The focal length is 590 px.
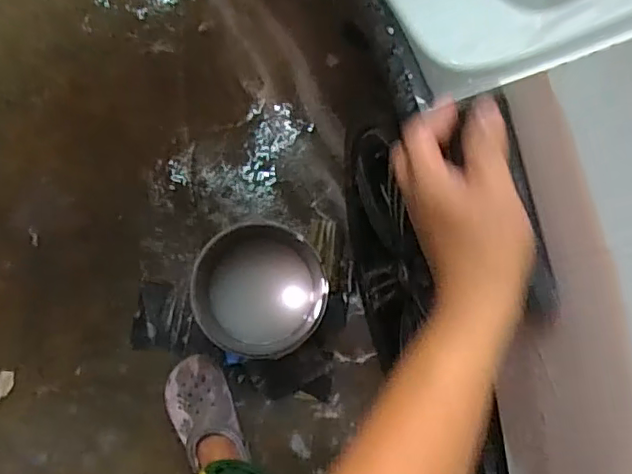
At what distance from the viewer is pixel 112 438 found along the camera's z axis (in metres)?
1.168

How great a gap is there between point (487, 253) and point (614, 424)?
13.1 cm

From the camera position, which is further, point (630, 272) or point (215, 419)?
point (215, 419)

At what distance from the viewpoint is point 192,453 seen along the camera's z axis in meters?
1.118

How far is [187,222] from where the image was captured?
49.06 inches

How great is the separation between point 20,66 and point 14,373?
0.644 metres

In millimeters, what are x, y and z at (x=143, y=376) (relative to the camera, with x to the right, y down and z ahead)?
(-353, 285, 1192)

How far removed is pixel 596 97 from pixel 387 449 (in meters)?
0.221

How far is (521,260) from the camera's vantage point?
33.8cm

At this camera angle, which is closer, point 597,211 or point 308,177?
point 597,211

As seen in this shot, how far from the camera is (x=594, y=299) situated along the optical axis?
1.141ft

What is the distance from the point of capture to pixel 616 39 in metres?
0.307

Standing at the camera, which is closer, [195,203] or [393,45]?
[393,45]

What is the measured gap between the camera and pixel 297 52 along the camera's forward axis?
1296mm

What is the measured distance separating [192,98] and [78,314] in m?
0.520

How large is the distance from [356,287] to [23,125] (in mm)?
780

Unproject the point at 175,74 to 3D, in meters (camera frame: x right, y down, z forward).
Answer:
(-0.307, -0.355, 1.275)

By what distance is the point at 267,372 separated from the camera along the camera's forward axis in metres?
1.201

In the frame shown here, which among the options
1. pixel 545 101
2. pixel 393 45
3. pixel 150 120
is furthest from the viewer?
pixel 150 120

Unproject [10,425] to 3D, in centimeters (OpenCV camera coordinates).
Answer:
(-62.3, 38.5, 118.7)

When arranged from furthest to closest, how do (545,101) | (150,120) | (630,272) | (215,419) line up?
(150,120) → (215,419) → (545,101) → (630,272)

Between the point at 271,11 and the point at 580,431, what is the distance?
114.4cm

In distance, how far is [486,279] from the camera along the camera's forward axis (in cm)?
33.3
